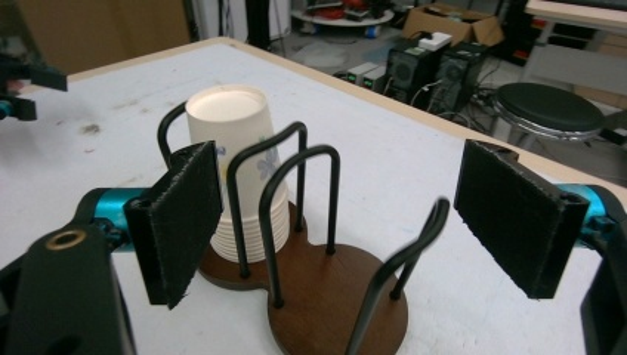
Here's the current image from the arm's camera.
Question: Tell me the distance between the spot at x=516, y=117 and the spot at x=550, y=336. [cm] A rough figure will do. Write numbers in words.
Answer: eighty-four centimetres

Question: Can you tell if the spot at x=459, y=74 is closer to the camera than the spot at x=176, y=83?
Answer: no

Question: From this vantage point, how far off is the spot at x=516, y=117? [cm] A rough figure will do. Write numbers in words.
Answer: ninety-one centimetres

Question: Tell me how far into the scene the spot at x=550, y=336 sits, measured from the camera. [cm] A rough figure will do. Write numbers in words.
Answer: twenty-four centimetres

